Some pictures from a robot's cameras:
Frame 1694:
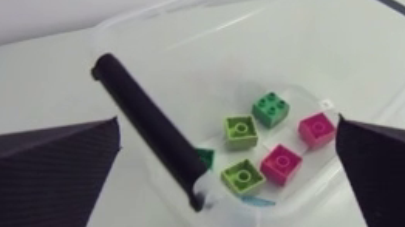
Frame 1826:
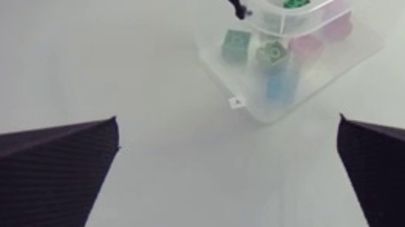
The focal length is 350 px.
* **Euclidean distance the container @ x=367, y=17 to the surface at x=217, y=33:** 18.1 centimetres
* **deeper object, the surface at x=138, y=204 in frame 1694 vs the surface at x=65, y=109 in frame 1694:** The surface at x=65, y=109 in frame 1694
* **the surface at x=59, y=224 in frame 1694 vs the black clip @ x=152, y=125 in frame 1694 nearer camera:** The surface at x=59, y=224 in frame 1694
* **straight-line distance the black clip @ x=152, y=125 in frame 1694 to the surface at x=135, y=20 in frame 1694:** 10.8 centimetres
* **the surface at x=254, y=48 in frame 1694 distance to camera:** 35.8 centimetres
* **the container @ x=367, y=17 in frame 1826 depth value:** 32.0 centimetres
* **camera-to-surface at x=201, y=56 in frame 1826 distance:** 43.3 centimetres
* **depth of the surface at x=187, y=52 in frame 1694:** 30.3 centimetres
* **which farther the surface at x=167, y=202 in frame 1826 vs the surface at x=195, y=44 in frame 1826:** The surface at x=195, y=44 in frame 1826
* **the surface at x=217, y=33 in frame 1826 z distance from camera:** 42.1 centimetres
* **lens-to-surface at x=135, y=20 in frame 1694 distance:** 25.3 centimetres
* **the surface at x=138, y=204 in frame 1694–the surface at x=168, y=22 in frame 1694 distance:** 18.5 centimetres
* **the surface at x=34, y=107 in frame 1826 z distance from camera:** 40.0 centimetres
